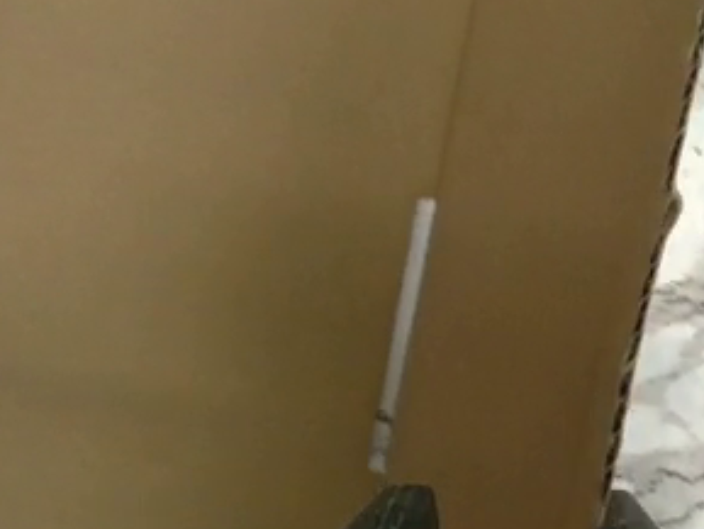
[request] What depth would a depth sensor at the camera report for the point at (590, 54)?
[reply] 18.4 cm.
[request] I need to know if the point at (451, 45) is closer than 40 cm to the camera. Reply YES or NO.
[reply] YES
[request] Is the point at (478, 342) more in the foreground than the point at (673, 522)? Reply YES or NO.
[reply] YES
